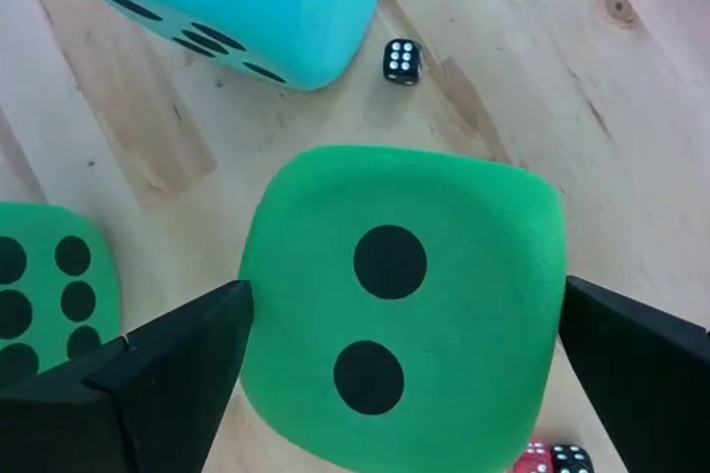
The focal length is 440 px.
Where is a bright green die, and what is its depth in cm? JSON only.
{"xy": [401, 299], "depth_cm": 10.2}
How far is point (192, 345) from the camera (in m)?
0.078
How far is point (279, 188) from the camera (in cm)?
10.8
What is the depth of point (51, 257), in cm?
16.9
